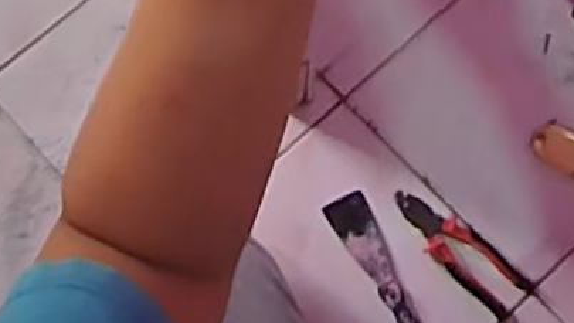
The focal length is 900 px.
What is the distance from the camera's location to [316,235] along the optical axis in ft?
3.322

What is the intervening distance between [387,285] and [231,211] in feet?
1.948

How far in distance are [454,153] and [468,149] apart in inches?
0.67

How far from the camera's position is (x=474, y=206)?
40.90 inches

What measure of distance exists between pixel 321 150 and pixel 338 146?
0.066 ft

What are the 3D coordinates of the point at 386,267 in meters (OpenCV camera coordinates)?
(0.109, 0.116, 0.990)

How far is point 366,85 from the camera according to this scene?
1.067 meters

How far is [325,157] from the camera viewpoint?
3.377 feet

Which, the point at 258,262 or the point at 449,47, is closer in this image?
the point at 258,262

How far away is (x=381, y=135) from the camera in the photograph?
41.28 inches

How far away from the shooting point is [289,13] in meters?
0.351

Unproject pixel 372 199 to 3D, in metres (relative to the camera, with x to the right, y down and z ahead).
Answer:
(0.095, 0.042, 1.007)

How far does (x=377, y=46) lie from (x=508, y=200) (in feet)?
0.776

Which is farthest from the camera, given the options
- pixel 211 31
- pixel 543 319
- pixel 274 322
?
pixel 543 319

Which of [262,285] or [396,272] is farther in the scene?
[396,272]

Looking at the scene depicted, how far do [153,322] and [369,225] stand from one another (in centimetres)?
62.9

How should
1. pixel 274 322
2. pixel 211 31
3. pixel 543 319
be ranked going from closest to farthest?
pixel 211 31 → pixel 274 322 → pixel 543 319

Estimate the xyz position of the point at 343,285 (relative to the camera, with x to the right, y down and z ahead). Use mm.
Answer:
(63, 137, 994)

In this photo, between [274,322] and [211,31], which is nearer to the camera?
[211,31]

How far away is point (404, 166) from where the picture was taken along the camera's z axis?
40.17 inches

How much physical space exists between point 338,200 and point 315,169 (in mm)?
46

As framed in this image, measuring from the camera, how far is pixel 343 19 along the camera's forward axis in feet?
3.502

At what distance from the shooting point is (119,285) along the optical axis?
0.398 m
